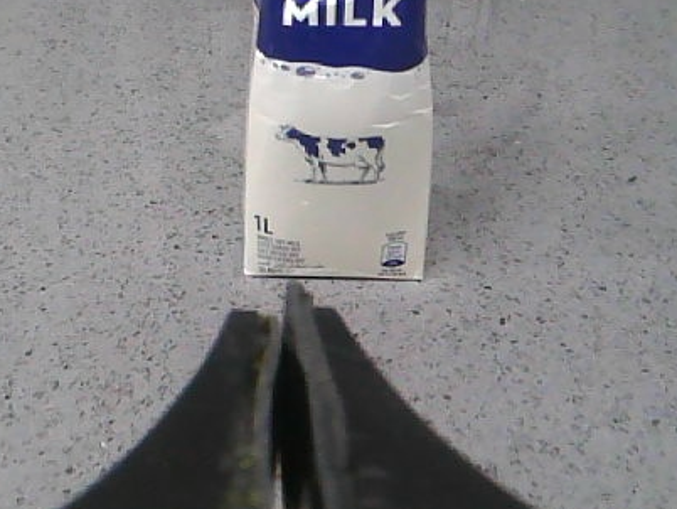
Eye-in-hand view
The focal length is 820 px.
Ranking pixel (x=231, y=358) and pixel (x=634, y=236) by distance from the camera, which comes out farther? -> pixel (x=634, y=236)
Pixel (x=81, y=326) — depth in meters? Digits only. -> 0.324
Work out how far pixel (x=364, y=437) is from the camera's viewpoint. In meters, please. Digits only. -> 0.080
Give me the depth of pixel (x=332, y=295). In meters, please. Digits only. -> 0.340
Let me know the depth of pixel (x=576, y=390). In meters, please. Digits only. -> 0.313
